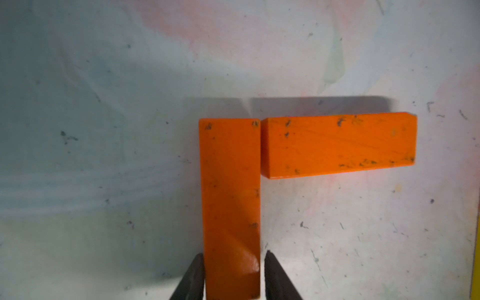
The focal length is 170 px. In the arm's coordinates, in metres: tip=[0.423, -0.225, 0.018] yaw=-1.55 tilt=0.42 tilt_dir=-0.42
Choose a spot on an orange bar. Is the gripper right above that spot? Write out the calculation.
Orange bar: at (239, 222)
Spot straight below the gripper: (234, 256)
Error right in the picture ≈ -0.001 m
Error up in the picture ≈ 0.024 m
Picture right, in the arm's axes = (cos(yaw), sin(yaw)) = (cos(-1.55), sin(-1.55)) = (0.021, -1.000)
Picture up, in the arm's axes = (-sin(yaw), cos(yaw)) = (1.000, 0.021)
Move = error right · picture right + error up · picture up = -0.001 · (0.021, -1.000) + 0.024 · (1.000, 0.021) = (0.024, 0.002) m
Target = tip + move = (0.423, -0.225) + (0.024, 0.002) = (0.447, -0.223) m
Distance to move = √(0.024² + 0.002²) = 0.024 m
Lined up (within 0.02 m)? 0.024 ≥ 0.02, so no
